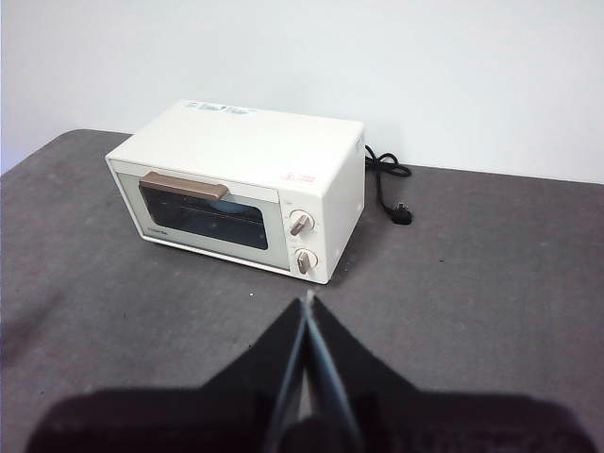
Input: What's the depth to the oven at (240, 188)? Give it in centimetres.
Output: About 59.4 centimetres.
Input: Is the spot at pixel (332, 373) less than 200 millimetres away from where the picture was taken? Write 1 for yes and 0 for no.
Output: 1
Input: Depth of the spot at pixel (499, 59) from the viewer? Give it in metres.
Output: About 0.759 metres.
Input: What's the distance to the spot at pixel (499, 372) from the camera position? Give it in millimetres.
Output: About 566 millimetres.
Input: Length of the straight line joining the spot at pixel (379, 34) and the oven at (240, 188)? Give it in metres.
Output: About 0.425 metres.
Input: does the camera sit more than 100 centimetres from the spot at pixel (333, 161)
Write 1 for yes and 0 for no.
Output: 0
